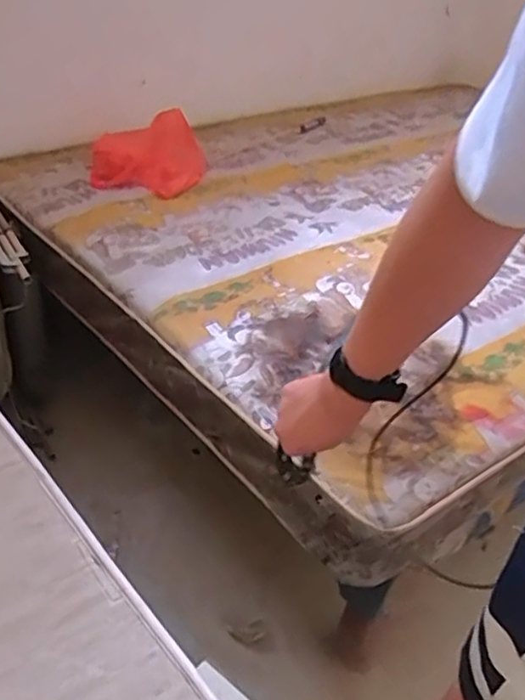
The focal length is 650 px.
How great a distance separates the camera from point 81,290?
141.9 cm

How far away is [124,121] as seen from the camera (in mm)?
1900

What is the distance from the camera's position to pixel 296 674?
1183mm

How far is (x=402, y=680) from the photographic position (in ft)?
3.77

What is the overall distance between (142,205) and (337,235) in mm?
466

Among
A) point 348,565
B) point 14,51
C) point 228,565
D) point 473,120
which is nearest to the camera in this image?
point 473,120

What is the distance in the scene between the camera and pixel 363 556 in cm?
92.6

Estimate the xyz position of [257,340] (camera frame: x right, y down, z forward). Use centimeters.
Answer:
(-1.0, -1.7, 114.0)

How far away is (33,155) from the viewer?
5.602ft

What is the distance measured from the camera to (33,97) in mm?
1632

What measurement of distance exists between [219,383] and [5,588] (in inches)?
18.11

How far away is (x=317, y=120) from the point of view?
2177 mm

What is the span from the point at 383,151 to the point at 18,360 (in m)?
1.26

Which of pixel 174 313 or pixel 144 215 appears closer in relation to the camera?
pixel 174 313

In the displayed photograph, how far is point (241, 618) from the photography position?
1263mm

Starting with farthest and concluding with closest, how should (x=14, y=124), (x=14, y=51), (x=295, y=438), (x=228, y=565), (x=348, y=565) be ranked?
(x=14, y=124)
(x=14, y=51)
(x=228, y=565)
(x=348, y=565)
(x=295, y=438)

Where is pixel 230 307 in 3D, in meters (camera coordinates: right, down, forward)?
(-0.062, -0.078, 1.215)

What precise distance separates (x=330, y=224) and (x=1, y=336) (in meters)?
0.81

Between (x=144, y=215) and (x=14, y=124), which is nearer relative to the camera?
(x=144, y=215)

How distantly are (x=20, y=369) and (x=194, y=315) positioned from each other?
2.068 feet

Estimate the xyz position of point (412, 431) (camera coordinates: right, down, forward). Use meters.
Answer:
(0.225, 0.124, 0.999)

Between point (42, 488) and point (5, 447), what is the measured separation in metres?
0.11
